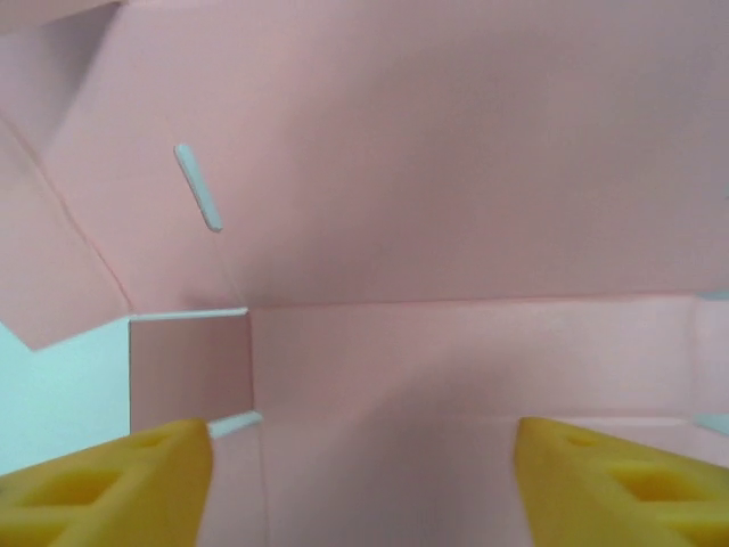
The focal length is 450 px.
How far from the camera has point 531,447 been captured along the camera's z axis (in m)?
0.086

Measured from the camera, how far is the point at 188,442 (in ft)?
0.271

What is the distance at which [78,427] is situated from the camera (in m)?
0.277

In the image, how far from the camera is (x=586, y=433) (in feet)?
0.266

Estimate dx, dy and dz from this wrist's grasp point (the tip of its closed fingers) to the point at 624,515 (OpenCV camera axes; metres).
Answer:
(0.033, -0.003, -0.035)

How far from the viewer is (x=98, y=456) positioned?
0.074 m

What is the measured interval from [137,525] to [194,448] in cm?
2.1

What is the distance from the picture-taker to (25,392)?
30.5 centimetres

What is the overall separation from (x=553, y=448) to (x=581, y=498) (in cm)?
1.0

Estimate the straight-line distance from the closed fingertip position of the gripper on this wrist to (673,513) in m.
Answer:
0.053

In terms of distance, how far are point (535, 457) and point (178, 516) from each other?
0.066 meters

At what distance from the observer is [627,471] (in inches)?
2.79

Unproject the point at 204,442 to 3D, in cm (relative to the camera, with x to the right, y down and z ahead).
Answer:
(-3.2, 3.5, 9.1)

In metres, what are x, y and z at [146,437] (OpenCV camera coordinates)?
(-0.039, 0.030, 0.081)

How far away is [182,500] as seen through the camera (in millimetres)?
81

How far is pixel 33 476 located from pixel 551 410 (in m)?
0.147

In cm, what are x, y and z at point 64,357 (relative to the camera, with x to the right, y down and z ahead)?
(-20.4, 5.8, 30.5)

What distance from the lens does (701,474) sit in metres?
0.067

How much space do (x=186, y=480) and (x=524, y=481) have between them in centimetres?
6.6

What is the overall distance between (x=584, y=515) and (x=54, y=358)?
0.346 metres
